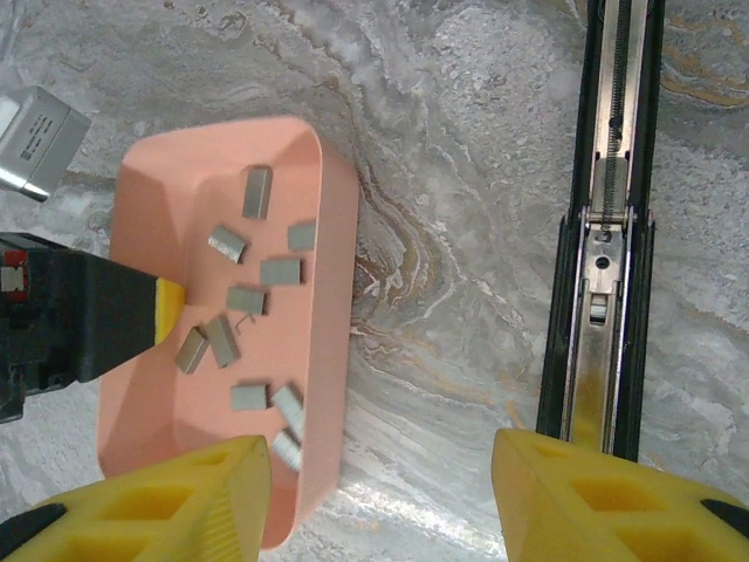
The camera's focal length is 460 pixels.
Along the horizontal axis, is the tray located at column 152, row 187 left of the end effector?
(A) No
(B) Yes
B
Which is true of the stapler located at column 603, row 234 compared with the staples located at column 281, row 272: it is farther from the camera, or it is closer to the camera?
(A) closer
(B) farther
A
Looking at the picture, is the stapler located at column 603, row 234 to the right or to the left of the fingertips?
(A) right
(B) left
A
